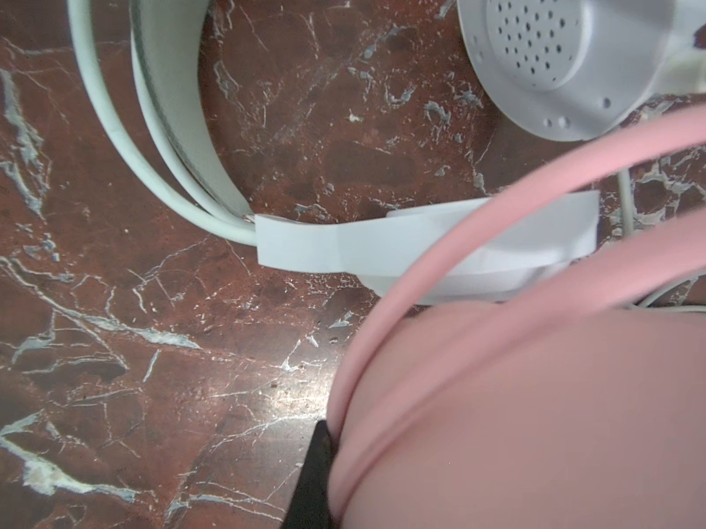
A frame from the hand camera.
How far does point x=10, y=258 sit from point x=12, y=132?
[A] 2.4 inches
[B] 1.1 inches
[A] 2.4 inches
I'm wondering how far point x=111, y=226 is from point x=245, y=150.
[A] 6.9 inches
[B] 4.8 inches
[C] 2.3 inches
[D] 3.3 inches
[D] 3.3 inches
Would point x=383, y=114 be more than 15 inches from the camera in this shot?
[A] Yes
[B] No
[B] No
